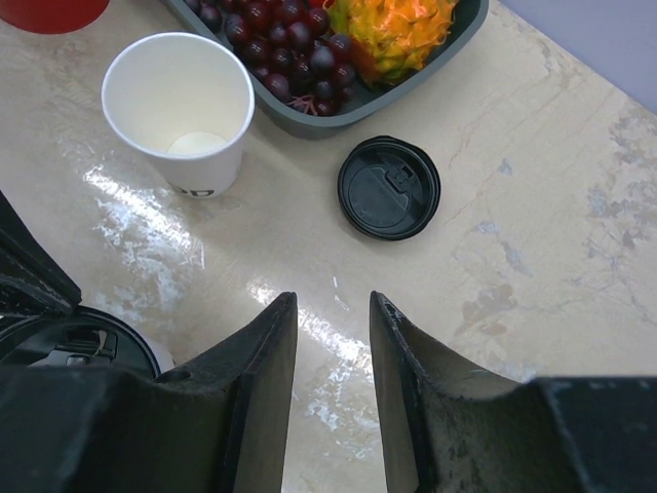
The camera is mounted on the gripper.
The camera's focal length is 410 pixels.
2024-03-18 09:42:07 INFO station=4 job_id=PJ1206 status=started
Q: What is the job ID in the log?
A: PJ1206
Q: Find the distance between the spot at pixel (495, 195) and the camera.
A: 40.4 cm.
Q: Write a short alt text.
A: A gripper points down at a worn table with paper cups, a black lid and a tub of fruit.
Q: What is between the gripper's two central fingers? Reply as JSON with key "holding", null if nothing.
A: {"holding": null}
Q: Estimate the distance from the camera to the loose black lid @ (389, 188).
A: 36.4 cm.
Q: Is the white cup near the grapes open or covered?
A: Open, with no lid
